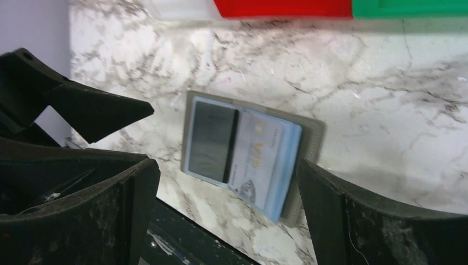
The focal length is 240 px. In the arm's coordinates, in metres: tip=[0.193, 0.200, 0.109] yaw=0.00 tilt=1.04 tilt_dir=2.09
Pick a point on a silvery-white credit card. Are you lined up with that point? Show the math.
Silvery-white credit card: pixel (260, 131)
Spot straight below the gripper: (291, 152)
Offset right in the picture ≈ -0.035 m
Offset up in the picture ≈ 0.019 m
Picture right, in the arm's axes = (cos(yaw), sin(yaw)) = (cos(0.00), sin(0.00)) = (1.000, 0.000)
Picture up, in the arm's axes = (-sin(yaw), cos(yaw)) = (0.000, 1.000)
Move = offset right * picture right + offset up * picture up = -0.035 * (1.000, 0.000) + 0.019 * (0.000, 1.000) = (-0.035, 0.019) m
Goal = tip + move = (0.193, 0.200) + (-0.035, 0.019) = (0.158, 0.219) m
Distance to move = sqrt((-0.035)^2 + 0.019^2) = 0.040 m
Lined up (within 0.02 m)? 0.040 >= 0.02, so no
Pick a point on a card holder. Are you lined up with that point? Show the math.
Card holder: pixel (215, 158)
Spot straight below the gripper: (291, 152)
Offset right in the picture ≈ -0.092 m
Offset up in the picture ≈ -0.012 m
Picture right, in the arm's axes = (cos(yaw), sin(yaw)) = (cos(0.00), sin(0.00)) = (1.000, 0.000)
Picture up, in the arm's axes = (-sin(yaw), cos(yaw)) = (0.000, 1.000)
Move = offset right * picture right + offset up * picture up = -0.092 * (1.000, 0.000) + (-0.012) * (0.000, 1.000) = (-0.092, -0.012) m
Goal = tip + move = (0.193, 0.200) + (-0.092, -0.012) = (0.101, 0.188) m
Distance to move = sqrt((-0.092)^2 + (-0.012)^2) = 0.093 m
Lined up (within 0.02 m)? 0.093 >= 0.02, so no
